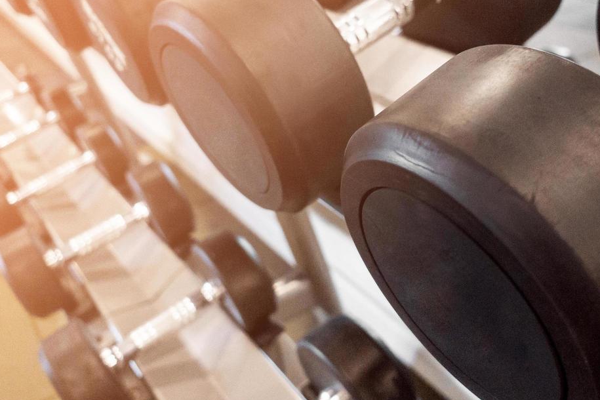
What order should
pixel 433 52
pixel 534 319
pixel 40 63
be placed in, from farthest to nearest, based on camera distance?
1. pixel 40 63
2. pixel 433 52
3. pixel 534 319

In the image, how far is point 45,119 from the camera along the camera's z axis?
157 centimetres

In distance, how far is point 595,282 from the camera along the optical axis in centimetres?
32

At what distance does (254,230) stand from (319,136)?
2.62ft

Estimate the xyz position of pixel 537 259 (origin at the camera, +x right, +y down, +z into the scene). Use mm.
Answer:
(133, 34, 321)

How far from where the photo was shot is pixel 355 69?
609mm

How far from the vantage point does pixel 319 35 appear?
60cm

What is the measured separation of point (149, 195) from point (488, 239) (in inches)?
34.4

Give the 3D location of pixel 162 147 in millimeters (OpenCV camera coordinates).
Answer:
(-387, -151, 1733)

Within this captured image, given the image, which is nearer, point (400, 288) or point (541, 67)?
point (541, 67)

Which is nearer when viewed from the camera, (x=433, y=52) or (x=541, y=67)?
(x=541, y=67)

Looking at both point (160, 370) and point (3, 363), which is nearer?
point (160, 370)

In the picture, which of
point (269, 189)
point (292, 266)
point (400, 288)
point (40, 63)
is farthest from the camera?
point (40, 63)

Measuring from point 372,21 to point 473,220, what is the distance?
47cm

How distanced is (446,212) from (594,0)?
90cm

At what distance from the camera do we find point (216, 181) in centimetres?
136

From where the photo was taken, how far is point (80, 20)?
1262 mm

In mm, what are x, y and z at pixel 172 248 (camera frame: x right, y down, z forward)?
(-243, 91, 1180)

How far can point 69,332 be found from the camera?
90cm

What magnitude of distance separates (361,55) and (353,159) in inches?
21.1

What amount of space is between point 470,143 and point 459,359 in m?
0.21

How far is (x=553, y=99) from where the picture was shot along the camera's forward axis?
0.36 m

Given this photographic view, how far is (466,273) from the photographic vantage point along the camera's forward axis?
0.38m
